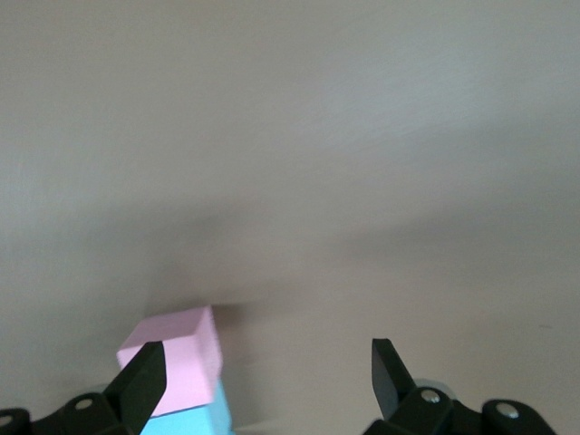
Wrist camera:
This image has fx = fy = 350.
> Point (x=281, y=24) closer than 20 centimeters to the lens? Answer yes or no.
No.
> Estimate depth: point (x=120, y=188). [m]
0.303 meters.
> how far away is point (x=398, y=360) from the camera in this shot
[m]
0.128 meters.
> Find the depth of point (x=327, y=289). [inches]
13.1 inches.
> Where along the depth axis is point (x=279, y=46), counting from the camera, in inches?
11.6 inches.
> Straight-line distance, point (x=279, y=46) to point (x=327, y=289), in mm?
221 millimeters.
